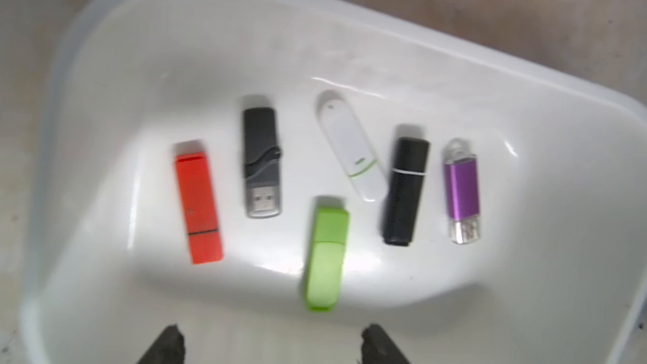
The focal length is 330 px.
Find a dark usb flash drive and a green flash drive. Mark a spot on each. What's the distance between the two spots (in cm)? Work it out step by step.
Dark usb flash drive: at (411, 156), depth ≈ 17.9 cm
Green flash drive: at (330, 228), depth ≈ 18.1 cm
Difference across the image ≈ 5.8 cm
Depth difference = 18.1 - 17.9 = 0.2 cm
Straight-line distance = sqrt(difference across the image^2 + depth difference^2) = sqrt(5.8^2 + 0.2^2) = 5.8 cm
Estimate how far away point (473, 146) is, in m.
0.189
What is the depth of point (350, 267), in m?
0.194
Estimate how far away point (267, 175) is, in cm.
17.4
